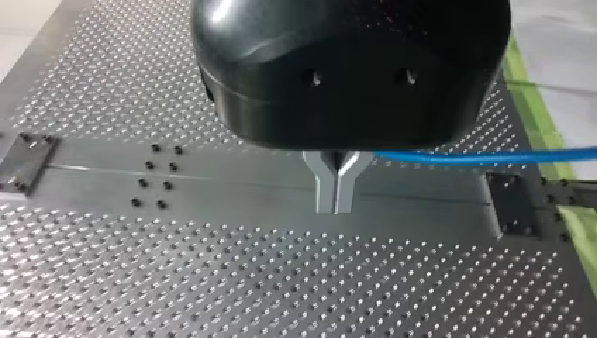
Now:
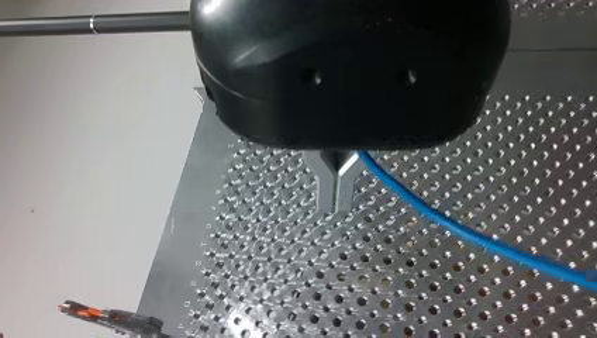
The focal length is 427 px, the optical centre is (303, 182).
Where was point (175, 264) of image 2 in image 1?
out of view
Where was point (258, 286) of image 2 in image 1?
out of view
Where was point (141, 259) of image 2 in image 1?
out of view
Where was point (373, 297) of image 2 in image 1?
out of view
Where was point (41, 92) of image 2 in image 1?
out of view
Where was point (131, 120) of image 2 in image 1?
out of view
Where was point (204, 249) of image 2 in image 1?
out of view
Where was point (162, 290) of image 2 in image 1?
out of view
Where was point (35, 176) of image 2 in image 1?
out of view
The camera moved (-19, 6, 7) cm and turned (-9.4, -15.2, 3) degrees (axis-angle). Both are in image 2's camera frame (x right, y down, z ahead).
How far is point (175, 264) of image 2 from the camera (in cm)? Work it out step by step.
Same point in image 1: out of view, so can't triangulate
Depth ≈ 42.6 cm
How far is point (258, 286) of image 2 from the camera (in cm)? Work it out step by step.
Same point in image 1: out of view, so can't triangulate
Depth ≈ 40.0 cm
